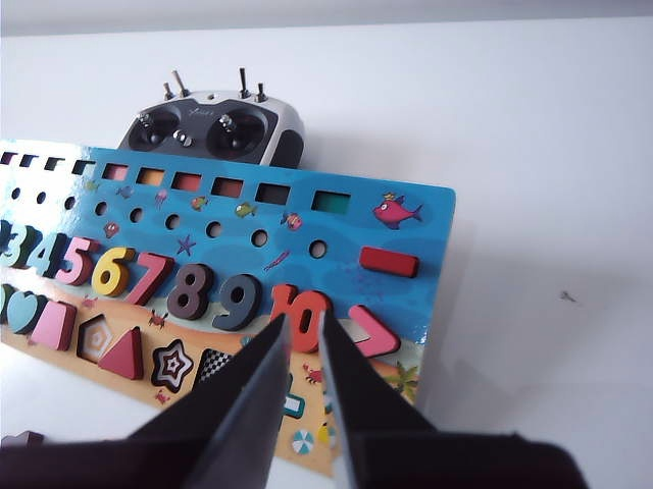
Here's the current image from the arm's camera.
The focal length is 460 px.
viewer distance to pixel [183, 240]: 0.343 metres.
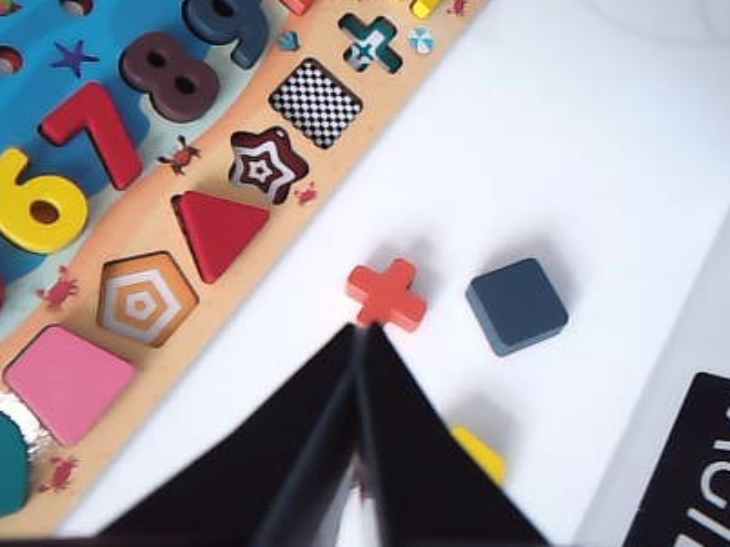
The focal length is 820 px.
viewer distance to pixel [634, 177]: 0.449 metres.
